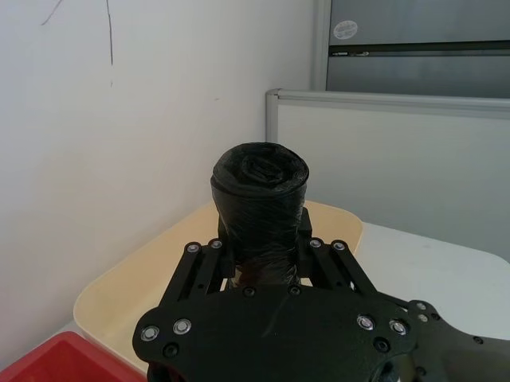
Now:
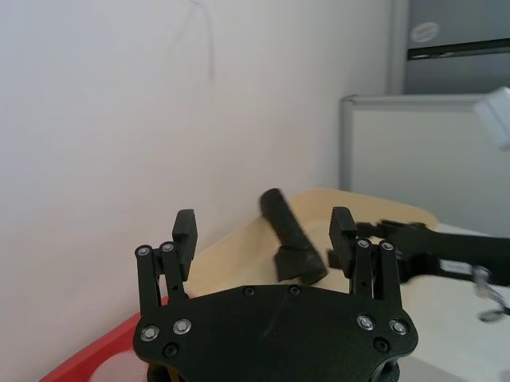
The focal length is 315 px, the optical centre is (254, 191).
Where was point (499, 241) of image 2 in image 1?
moved
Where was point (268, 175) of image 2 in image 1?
[187, 175]
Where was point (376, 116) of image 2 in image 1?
[301, 112]
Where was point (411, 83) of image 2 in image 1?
[333, 79]
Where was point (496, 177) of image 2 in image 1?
[411, 175]
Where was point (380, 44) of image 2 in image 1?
[304, 37]
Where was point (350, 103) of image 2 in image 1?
[275, 97]
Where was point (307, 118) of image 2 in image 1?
[230, 112]
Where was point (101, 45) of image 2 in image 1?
out of view
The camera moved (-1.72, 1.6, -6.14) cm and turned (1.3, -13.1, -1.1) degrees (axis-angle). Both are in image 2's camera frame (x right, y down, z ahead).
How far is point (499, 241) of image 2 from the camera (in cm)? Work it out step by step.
In image 1: it moved, so can't triangulate
Depth: about 26.0 cm
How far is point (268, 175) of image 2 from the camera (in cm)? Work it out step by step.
In image 1: (187, 175)
Lens distortion: small
Corrected for the turn = (187, 175) rotated by (-1.3, 13.1, 1.1) degrees = (260, 182)
Shift in x = 260 - 268 = -8 px, too small to triangulate
Depth: about 62.4 cm
